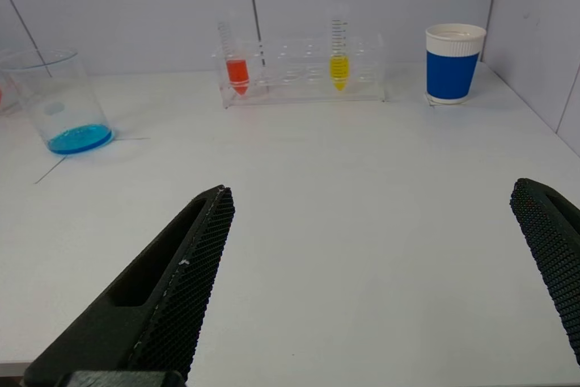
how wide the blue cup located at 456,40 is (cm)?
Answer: around 6.2cm
